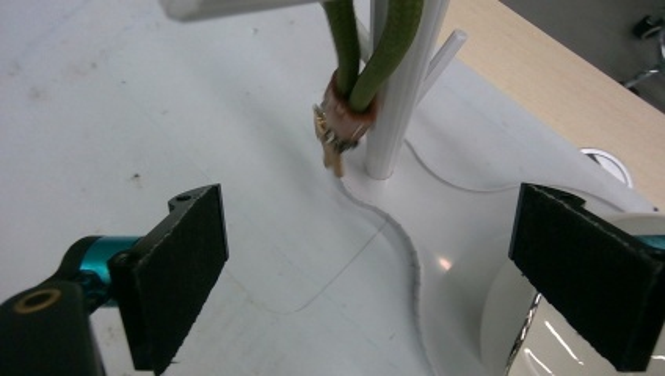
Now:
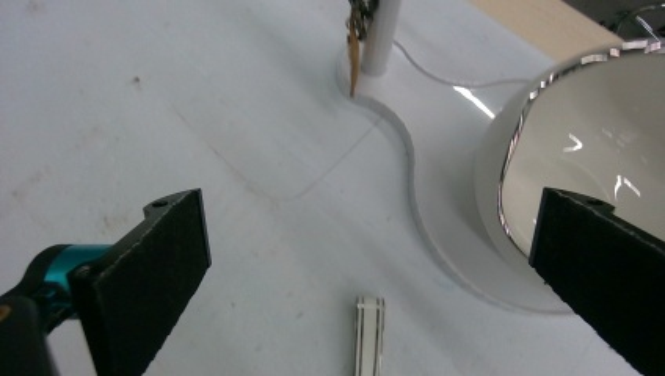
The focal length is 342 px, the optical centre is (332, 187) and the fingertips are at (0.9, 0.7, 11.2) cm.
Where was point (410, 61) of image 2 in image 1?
[415, 158]
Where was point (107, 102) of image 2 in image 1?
[108, 201]
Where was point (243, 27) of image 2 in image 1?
[243, 115]
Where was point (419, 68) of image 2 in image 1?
[425, 166]
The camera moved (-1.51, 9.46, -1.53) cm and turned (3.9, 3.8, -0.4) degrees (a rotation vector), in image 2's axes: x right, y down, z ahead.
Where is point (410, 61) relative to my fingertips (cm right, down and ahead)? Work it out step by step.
Match in image 1: (415, 158)
Lens distortion: small
Corrected for the turn = (415, 158) rotated by (-3.9, -3.8, 0.4) degrees = (391, 182)
Parallax in y = 182 - 61 = 121 px
Pixels from centre = 182 - 187 = -5 px
Depth = (focal length * move down - pixels from centre * move ahead) / parallax = (342 * 9.46 - (-5) * (-1.53)) / 121 = (3235.32 - 7.65) / 121 = 3227.67 / 121 = 26.7 cm
Right of the camera = (x - centre x) * depth / focal length = (410 - 332) * 26.7 / 342 = 6.1 cm
Down from the camera = (y - centre y) * depth / focal length = (61 - 187) * 26.7 / 342 = -9.8 cm
Offset = (right, down, depth) - fingertips = (6.1, -9.8, 26.7) - (0.9, 0.7, 11.2) = (5.2, -10.5, 15.5) cm
If I closed now, would that point be between the fingertips? no
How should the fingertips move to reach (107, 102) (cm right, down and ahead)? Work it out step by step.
Match in image 1: (108, 201)
Lens distortion: small
Corrected for the turn = (108, 201) rotated by (-3.9, -3.8, 0.4) degrees = (73, 224)
Parallax in y = 224 - 102 = 122 px
Pixels from centre = 224 - 187 = 37 px
Depth = (focal length * move down - pixels from centre * move ahead) / parallax = (342 * 9.46 - 37 * (-1.53)) / 122 = (3235.32 - (-56.61)) / 122 = 3291.93 / 122 = 27.0 cm
Right of the camera: about -17.9 cm
Down from the camera: about -6.8 cm
Offset = (right, down, depth) - fingertips = (-17.9, -6.8, 27.0) - (0.9, 0.7, 11.2) = (-18.8, -7.5, 15.8) cm
If I closed now, would that point be between the fingertips? no
